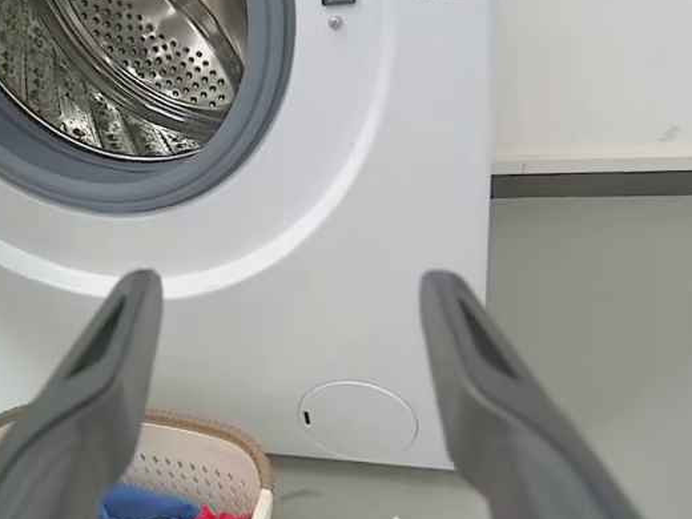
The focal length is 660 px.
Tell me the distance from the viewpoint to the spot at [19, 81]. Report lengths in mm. Roughly 597mm.
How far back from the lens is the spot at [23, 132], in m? Roughly 0.570m.
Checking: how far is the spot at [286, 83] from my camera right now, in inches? Roughly 18.6in.
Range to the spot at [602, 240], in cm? Roughly 101.6cm.
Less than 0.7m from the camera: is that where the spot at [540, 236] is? No.
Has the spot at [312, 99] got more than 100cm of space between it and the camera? No.
